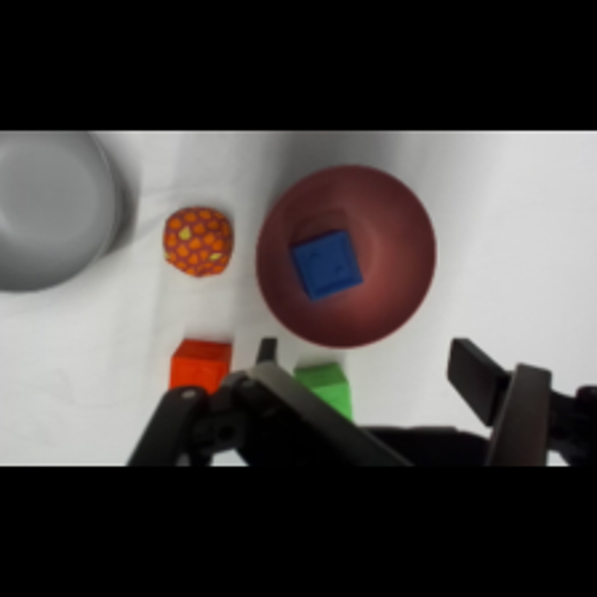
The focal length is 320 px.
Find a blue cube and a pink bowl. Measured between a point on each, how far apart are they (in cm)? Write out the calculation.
Blue cube: at (326, 265), depth ~ 32.9 cm
Pink bowl: at (390, 230), depth ~ 34.4 cm
Difference in the image plane ~ 8.0 cm
Depth difference = 34.4 - 32.9 = 1.5 cm
Straight-line distance = sqrt(difference in the image plane**2 + depth difference**2) = sqrt(8.0**2 + 1.5**2) = 8.1 cm
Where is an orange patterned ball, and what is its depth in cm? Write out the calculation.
Position in the image: (198, 241)
Edges: (163, 242), (230, 242)
Size in pixels = 230 - 163 = 67 px
Real size ~ 5.9 cm
Distance = focal length * real size / size in pixels = 320 * 5.9 / 67 = 28.2 cm
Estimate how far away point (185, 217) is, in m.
0.293
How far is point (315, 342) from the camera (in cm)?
32.0
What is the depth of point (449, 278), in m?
0.384
